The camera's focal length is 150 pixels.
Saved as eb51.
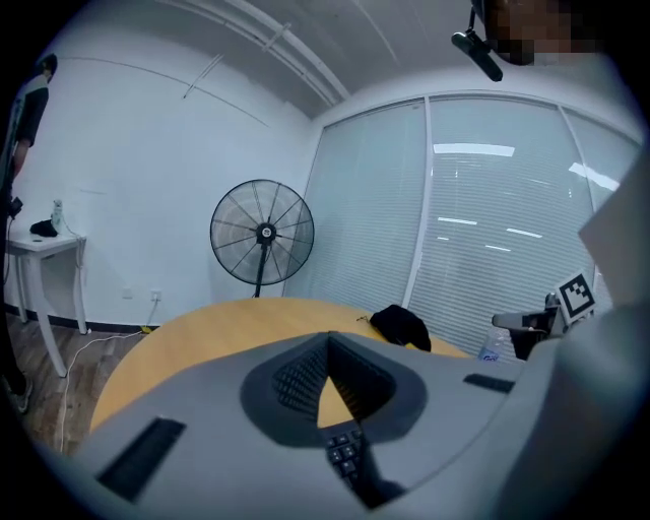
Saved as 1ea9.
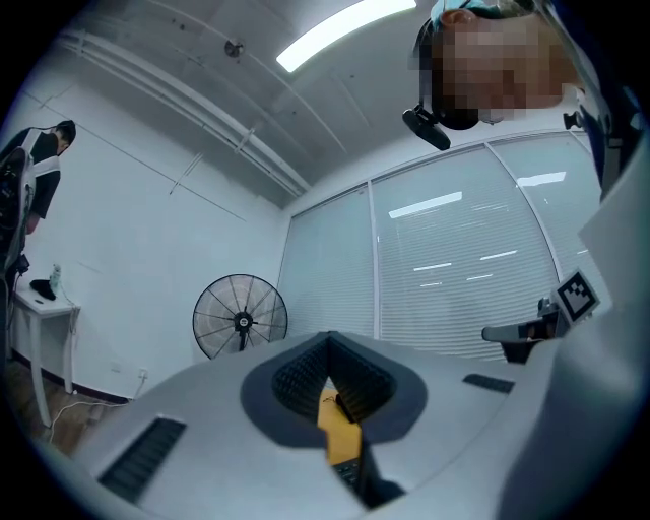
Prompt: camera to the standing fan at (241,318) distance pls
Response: About 106.6 centimetres

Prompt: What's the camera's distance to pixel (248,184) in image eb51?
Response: About 92.2 centimetres

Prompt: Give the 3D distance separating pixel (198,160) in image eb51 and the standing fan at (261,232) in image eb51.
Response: About 74.7 centimetres

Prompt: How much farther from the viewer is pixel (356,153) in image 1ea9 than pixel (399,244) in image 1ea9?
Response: About 54.0 centimetres

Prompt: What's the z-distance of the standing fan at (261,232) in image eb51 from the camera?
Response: About 101.9 centimetres

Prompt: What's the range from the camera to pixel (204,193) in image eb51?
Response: About 90.5 centimetres

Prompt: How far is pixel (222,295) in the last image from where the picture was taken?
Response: About 104.6 centimetres

